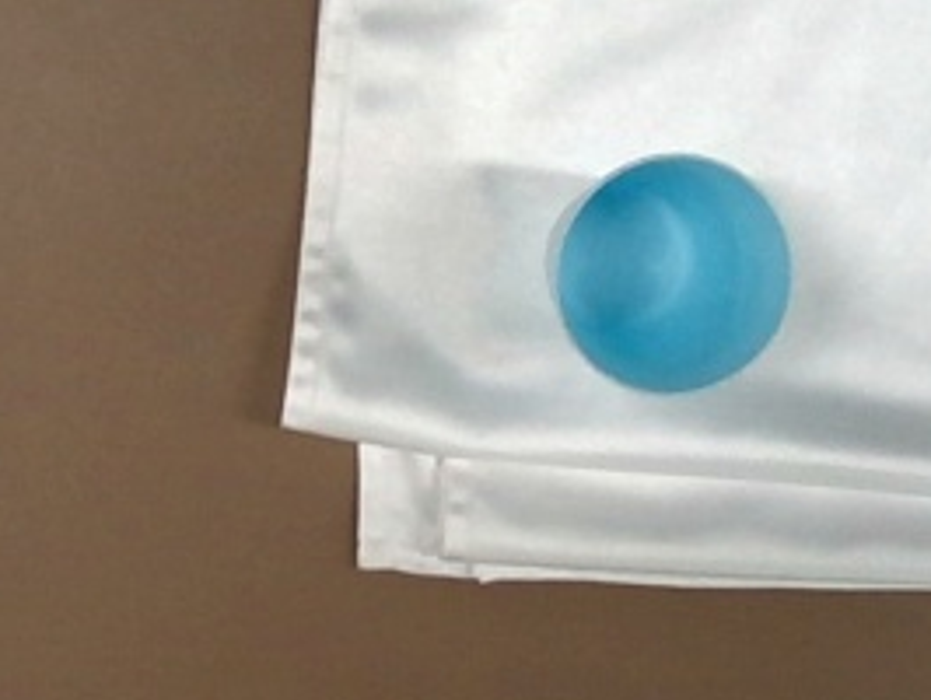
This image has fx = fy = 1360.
Does the right side of the frame lie nearer to the blue cup than the left side does?
Yes
Which way should the camera turn, right or left, for the blue cup to still be visible after whatever is at the centre of the current view has left the frame?
Right
